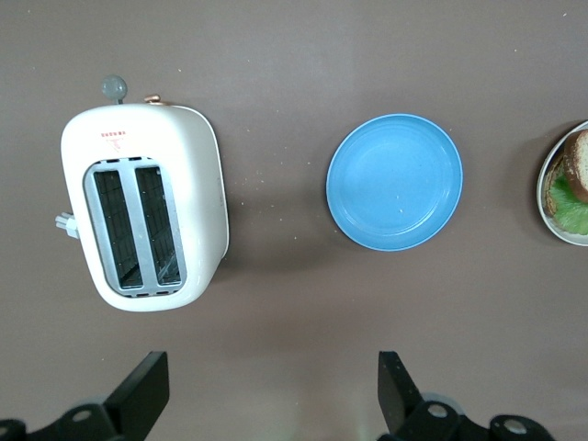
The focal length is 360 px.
> Suppose someone pokes the toaster so it slides right in the picture; does it go toward the centre or away from the centre of the frame?
toward the centre
> Suppose the toaster and a cup placed at the exact middle of the image trade positions. Which way does the toaster travel, right or left?
right
